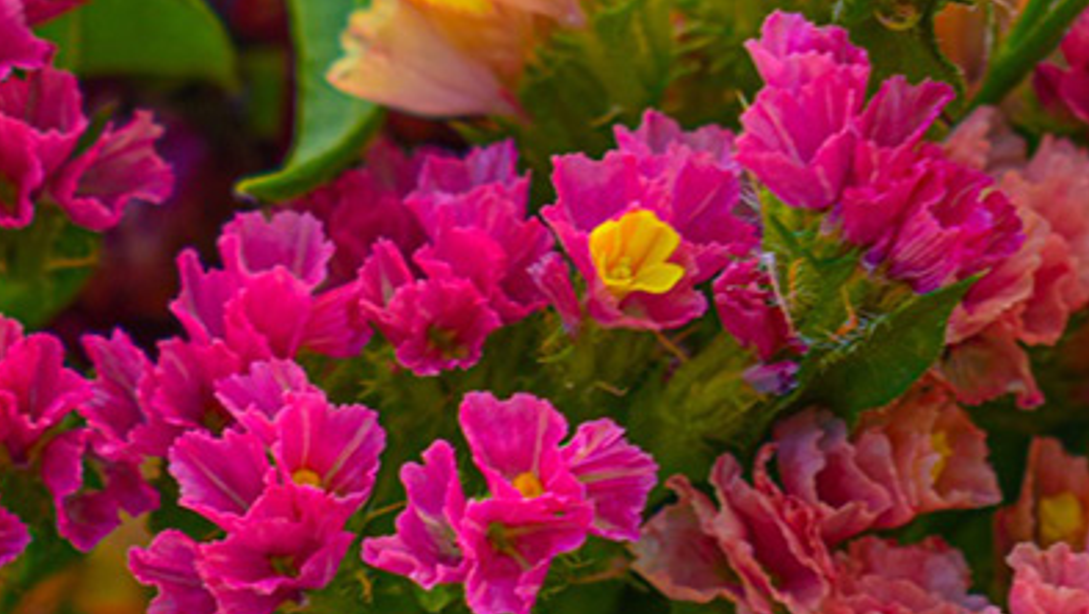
The span of the bright pink bloom seen at (825, 112) from edge to edge is 1.3 cm.
The distance from the camera to the bright pink bloom seen at (825, 112) comes out to 18.8 cm.
